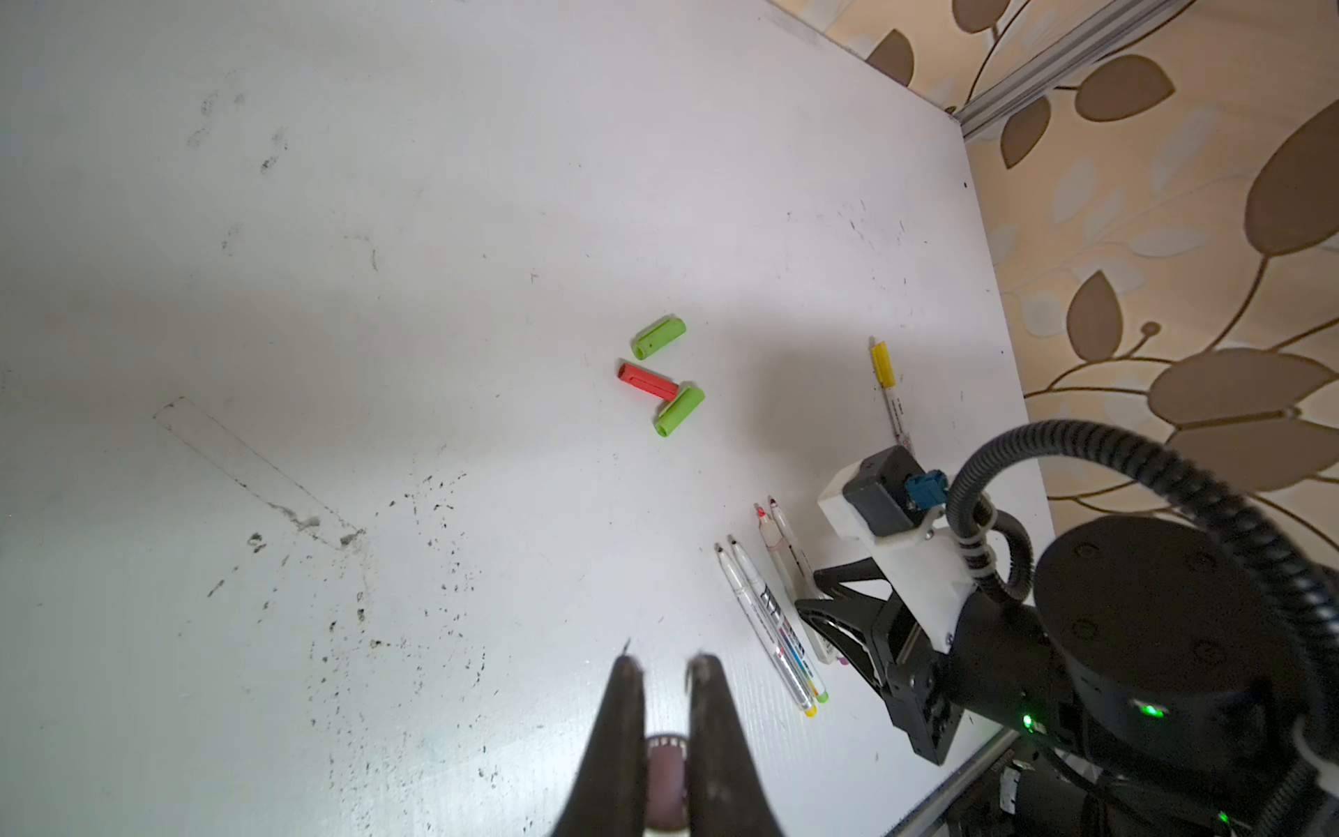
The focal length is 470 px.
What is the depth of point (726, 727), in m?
0.07
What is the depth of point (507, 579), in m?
0.24
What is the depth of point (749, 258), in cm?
37.8
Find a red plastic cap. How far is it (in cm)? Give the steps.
Pixel: (648, 381)
Edge pixels: (619, 369), (677, 394)
Span in pixels = √((677 − 619)² + (394 − 369)²) = 63 px
Real span ≈ 4.1 cm
Distance from the camera = focal length × real span ÷ span in pixels = 470 × 4.1 ÷ 63 = 30.6 cm
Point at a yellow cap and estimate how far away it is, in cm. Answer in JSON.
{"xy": [881, 350], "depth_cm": 43.4}
